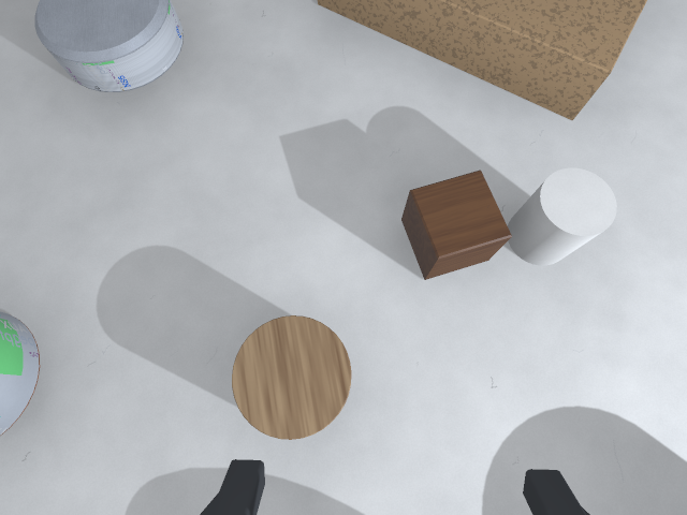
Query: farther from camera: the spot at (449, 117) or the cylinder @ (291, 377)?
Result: The spot at (449, 117).
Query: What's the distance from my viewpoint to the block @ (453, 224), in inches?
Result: 8.4in.
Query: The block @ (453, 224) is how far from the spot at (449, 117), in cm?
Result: 10.3cm.
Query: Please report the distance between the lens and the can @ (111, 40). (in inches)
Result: 10.3in.
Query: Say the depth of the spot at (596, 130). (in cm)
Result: 27.8cm.
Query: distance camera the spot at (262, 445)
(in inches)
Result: 8.6in.
